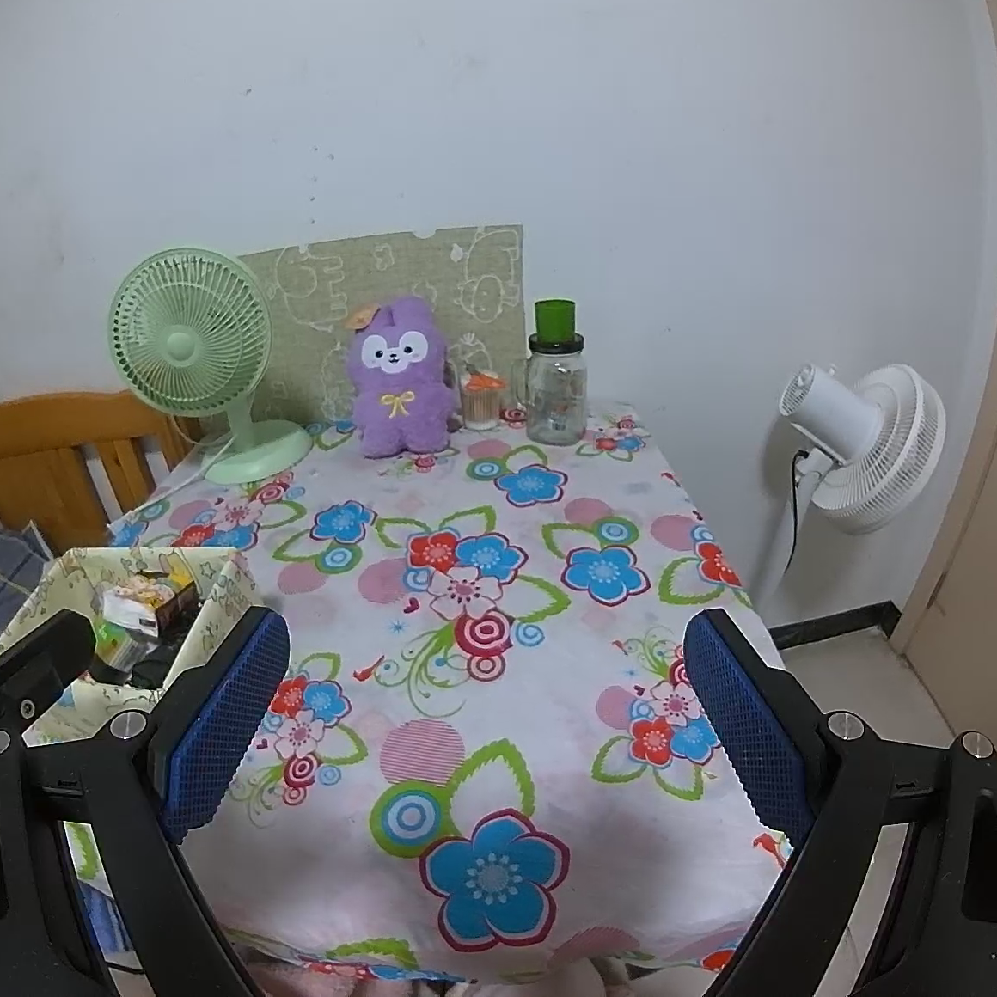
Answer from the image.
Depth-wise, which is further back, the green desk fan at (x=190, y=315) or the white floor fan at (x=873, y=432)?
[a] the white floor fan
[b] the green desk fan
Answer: a
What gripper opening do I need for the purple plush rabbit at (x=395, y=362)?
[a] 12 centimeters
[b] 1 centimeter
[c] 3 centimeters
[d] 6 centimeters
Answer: a
